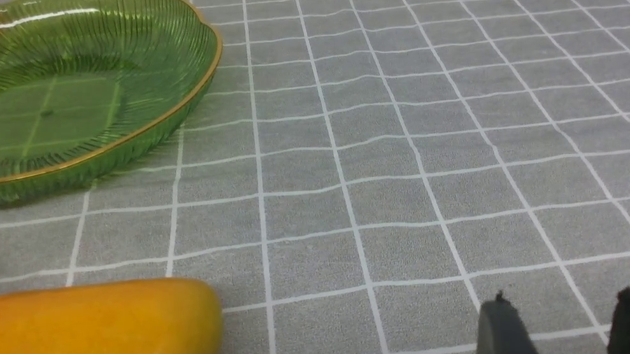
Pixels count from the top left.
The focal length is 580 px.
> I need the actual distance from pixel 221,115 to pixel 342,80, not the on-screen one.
approx 95mm
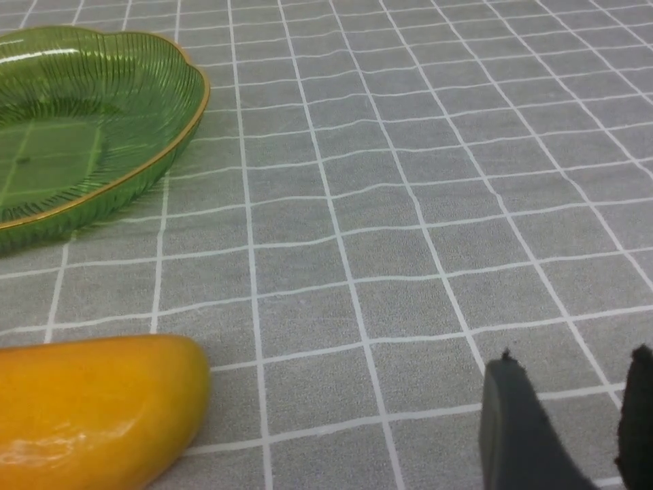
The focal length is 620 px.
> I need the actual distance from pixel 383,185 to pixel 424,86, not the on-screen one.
approx 141mm
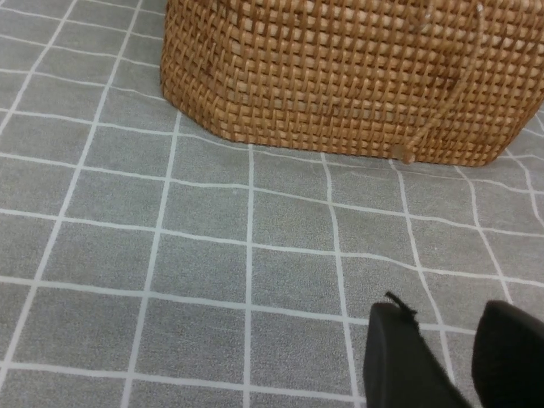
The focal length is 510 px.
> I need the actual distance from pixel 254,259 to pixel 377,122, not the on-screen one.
approx 128mm
